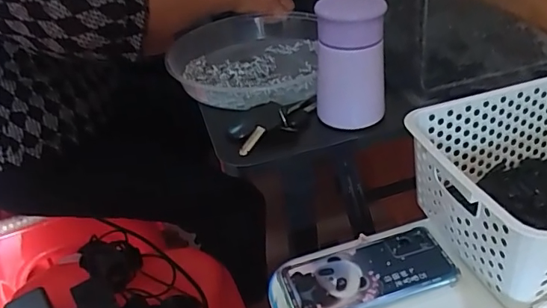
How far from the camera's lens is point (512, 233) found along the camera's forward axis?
383 millimetres

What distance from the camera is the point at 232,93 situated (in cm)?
59.9

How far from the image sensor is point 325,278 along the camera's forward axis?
48.2 centimetres

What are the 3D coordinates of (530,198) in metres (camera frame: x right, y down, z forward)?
(0.279, 0.048, 0.518)

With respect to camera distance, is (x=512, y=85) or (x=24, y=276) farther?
(x=24, y=276)

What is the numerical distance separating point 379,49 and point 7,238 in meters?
0.782

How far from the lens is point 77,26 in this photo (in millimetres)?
631

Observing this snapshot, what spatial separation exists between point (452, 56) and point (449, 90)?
164mm

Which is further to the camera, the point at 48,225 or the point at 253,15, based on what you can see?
the point at 48,225

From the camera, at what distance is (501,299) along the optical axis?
43.6 cm

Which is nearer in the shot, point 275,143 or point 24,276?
point 275,143

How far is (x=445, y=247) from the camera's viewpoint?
1.667 ft

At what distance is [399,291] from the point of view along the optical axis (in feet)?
1.519

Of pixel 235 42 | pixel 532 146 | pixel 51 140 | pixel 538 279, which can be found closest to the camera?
pixel 538 279

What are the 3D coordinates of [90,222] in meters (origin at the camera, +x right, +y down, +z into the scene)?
(-0.330, 0.124, 0.921)

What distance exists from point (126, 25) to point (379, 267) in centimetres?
43.5

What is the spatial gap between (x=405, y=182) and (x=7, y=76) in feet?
2.101

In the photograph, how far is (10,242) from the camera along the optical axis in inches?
37.18

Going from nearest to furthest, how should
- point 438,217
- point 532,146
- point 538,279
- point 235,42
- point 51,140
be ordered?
point 538,279 < point 438,217 < point 532,146 < point 235,42 < point 51,140

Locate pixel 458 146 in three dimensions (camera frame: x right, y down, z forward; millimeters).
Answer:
(217, -8, 564)

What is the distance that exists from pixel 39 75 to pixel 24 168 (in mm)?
157

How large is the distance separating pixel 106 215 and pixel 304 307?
0.560m

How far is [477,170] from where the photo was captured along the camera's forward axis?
588mm
